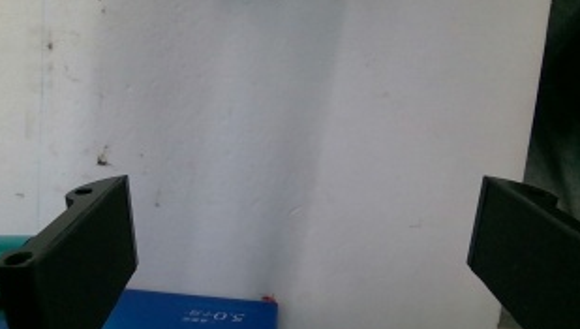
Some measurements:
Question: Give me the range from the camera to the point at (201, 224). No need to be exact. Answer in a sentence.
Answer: The scene depth at the point at (201, 224) is 10in.

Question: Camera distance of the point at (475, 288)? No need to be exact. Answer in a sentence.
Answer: The point at (475, 288) appears at a camera distance of 10in.

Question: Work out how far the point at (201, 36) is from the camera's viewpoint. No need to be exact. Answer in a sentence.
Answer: Measured from the camera, the point at (201, 36) is 10in away.

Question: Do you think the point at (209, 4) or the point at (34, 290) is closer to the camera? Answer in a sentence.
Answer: Comparing how far the point at (209, 4) and the point at (34, 290) are from the camera, the nearer is the point at (34, 290).

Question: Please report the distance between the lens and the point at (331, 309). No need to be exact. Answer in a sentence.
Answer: The point at (331, 309) lies at roughly 10in from the camera.

